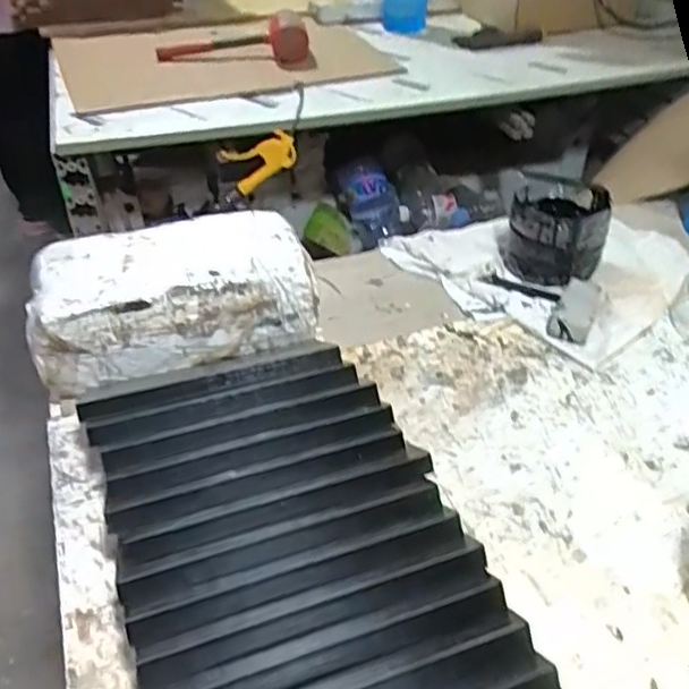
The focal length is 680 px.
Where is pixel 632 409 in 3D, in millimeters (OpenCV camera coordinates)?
(254, 57, 600)

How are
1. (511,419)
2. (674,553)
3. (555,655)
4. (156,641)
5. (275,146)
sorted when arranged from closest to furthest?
(156,641), (555,655), (674,553), (511,419), (275,146)

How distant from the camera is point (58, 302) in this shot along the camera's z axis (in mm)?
554

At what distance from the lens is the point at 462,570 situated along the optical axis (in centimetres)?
40.1

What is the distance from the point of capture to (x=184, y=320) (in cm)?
57.9

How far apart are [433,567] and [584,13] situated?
1.510 metres

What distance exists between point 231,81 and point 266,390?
116.5 cm

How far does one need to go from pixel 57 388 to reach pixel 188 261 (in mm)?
163

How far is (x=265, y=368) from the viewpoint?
534 millimetres

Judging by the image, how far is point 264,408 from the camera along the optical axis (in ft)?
1.667

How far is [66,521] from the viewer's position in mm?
504

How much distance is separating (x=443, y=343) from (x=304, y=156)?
99.8 centimetres

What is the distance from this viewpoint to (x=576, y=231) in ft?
2.261

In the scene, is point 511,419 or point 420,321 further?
point 420,321

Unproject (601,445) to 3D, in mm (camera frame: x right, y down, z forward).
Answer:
(213, 84, 566)

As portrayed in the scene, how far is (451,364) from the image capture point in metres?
0.639

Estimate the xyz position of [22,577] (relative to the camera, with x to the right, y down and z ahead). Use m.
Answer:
(-0.743, 0.537, 1.573)

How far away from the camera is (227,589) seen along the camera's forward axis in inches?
15.50

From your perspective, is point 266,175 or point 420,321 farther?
point 266,175

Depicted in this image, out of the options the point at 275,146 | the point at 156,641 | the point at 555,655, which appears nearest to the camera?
the point at 156,641

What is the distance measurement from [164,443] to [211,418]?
0.040 meters

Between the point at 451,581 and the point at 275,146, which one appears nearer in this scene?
the point at 451,581

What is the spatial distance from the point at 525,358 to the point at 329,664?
1.219ft
